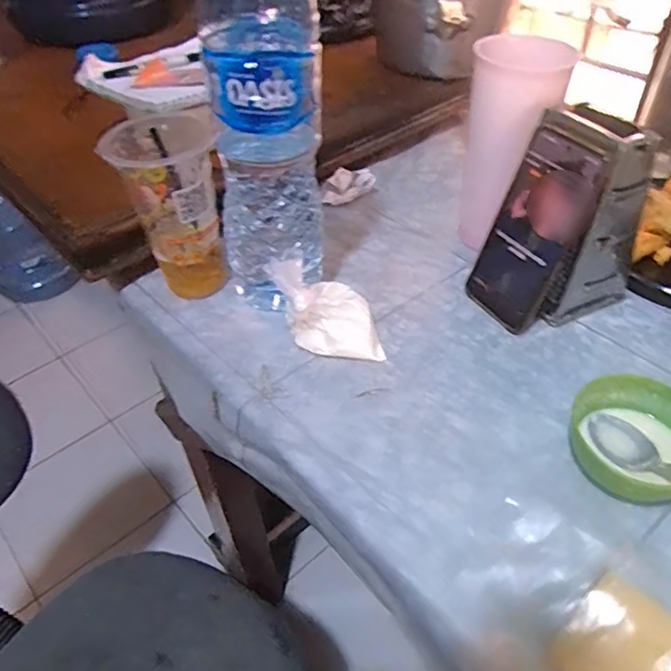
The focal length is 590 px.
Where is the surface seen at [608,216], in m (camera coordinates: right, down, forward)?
(0.225, -0.098, 0.482)

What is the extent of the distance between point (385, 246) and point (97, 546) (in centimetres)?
95.9

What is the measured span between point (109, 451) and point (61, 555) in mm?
310

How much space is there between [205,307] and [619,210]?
1.243ft

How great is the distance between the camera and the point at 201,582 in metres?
0.794

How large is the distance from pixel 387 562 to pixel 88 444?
1247 millimetres

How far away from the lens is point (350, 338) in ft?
1.659

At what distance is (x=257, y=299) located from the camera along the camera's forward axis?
57.5cm

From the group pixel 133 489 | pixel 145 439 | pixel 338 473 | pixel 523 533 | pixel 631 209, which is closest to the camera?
pixel 523 533

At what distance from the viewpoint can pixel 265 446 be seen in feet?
1.544

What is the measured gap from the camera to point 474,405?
47.6cm

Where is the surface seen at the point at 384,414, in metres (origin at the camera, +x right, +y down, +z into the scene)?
(0.039, 0.063, 0.468)

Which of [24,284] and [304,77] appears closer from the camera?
[304,77]

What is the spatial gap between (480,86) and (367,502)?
1.214 ft

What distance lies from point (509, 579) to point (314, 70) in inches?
14.61

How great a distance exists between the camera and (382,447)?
45.0 cm

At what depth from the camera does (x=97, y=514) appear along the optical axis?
1257mm

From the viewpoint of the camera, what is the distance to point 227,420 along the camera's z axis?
49.7 cm

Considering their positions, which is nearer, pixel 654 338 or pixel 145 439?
pixel 654 338

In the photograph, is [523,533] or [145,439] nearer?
[523,533]

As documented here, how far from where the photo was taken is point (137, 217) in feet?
1.791

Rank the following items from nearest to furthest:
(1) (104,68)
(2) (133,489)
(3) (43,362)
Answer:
(1) (104,68) < (2) (133,489) < (3) (43,362)

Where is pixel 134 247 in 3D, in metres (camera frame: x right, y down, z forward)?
(-0.198, -0.087, 0.578)
